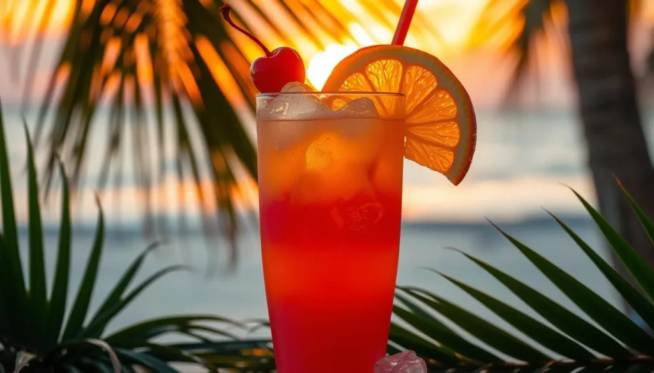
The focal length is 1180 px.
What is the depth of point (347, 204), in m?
0.563
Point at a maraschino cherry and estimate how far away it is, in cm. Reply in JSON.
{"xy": [271, 62], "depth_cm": 55.9}
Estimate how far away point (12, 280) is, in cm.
62.4
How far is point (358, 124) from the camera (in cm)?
56.1
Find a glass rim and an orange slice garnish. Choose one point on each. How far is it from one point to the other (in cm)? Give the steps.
Glass rim: pixel (331, 94), depth: about 55.4 cm
Orange slice garnish: pixel (423, 102), depth: about 57.5 cm
Offset across the image: about 4.5 cm
Depth offset = 57.5 - 55.4 = 2.1 cm
Straight-line distance = sqrt(offset across the image^2 + depth offset^2) = sqrt(4.5^2 + 2.1^2) = 5.0 cm
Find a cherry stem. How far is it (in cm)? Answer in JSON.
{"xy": [232, 23], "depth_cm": 54.7}
